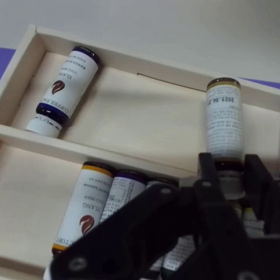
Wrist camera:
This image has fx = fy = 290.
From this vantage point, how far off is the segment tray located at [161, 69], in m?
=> 0.239
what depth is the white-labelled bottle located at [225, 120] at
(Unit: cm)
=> 18.1
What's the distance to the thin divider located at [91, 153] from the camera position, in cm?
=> 19.8
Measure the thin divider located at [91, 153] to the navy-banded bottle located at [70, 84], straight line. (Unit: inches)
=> 2.3
